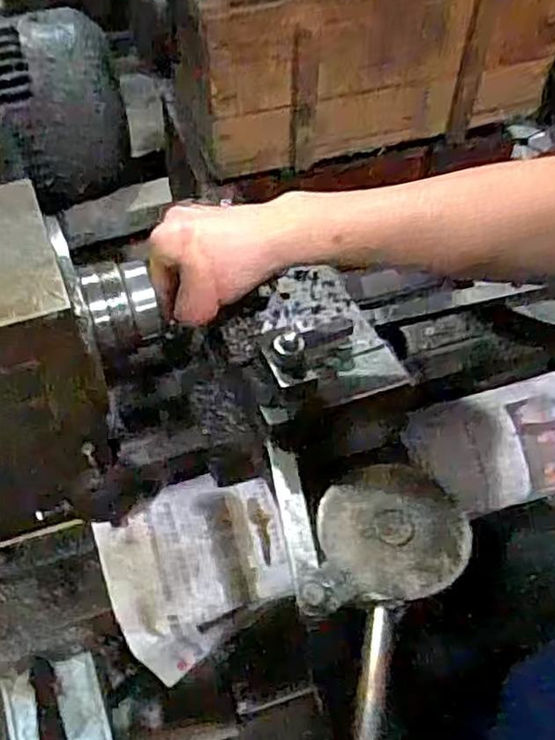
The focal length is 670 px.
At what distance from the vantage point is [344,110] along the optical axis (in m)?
0.735

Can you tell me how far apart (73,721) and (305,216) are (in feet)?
1.567

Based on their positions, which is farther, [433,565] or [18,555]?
[18,555]

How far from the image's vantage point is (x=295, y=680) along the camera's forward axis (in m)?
1.055

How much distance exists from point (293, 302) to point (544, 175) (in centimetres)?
20.0

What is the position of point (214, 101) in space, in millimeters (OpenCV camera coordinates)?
(-64, -251, 684)

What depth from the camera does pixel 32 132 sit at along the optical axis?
0.694 metres

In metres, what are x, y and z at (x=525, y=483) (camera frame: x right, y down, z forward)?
(0.243, 0.117, 0.701)

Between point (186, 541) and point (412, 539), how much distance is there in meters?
0.239

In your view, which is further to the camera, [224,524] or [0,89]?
[0,89]

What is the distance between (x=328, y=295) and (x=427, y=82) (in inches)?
11.49

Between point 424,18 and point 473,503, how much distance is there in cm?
45.2

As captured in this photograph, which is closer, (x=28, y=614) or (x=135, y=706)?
(x=28, y=614)

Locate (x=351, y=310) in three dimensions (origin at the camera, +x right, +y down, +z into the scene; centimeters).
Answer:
(5.7, -4.4, 57.0)

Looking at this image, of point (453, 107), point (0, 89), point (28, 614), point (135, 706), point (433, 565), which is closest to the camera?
point (433, 565)

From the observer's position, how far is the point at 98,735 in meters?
0.561

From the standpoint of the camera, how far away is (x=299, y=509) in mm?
465

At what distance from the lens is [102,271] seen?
51.6 centimetres

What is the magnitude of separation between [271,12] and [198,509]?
17.49 inches

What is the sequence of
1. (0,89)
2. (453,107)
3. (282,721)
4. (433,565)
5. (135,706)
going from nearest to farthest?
(433,565), (0,89), (453,107), (135,706), (282,721)

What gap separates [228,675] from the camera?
1.032 m

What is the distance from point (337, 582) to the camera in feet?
1.424

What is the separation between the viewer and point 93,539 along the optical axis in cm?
60.9
